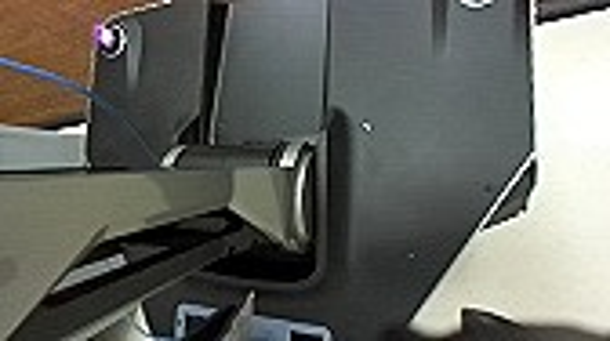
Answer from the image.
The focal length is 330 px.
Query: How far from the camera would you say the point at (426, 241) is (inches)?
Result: Close to 14.4 in.
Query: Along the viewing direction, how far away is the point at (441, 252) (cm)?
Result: Roughly 36.3 cm.
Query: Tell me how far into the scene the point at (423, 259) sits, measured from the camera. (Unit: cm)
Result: About 36.6 cm.
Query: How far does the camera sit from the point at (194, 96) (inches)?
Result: It's 19.4 in away.
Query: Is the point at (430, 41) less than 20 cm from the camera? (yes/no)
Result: no
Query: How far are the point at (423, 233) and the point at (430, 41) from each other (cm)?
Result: Estimated: 22.1 cm.
